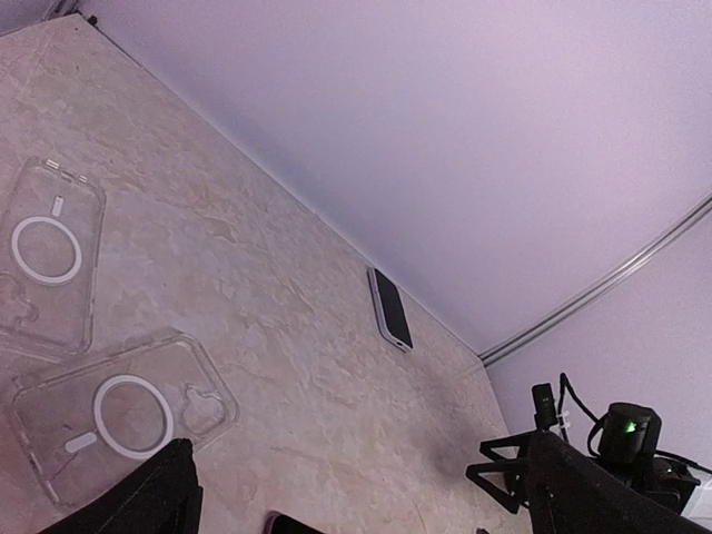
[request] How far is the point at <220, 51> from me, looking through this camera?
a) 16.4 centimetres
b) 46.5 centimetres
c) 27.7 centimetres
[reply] b
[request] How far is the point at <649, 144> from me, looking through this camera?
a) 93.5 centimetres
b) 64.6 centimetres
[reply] b
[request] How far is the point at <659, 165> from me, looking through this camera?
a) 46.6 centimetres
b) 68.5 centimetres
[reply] b
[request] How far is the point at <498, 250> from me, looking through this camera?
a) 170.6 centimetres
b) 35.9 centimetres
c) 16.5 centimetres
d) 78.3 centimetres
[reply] d
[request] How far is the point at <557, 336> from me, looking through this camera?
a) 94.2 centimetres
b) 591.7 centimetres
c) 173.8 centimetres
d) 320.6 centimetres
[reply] a
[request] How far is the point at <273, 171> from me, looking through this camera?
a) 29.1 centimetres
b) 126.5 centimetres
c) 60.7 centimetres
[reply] c
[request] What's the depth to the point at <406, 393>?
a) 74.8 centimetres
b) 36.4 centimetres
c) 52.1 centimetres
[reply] c
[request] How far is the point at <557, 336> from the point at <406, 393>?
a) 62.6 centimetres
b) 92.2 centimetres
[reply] a
